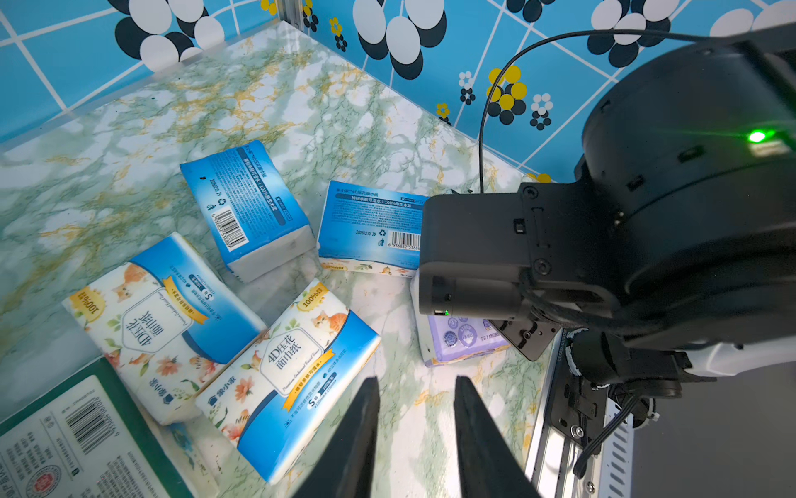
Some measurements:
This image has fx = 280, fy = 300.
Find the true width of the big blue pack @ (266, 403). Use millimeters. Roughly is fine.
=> It's about 88 millimetres across.
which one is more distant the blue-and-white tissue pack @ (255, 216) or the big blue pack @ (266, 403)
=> The blue-and-white tissue pack.
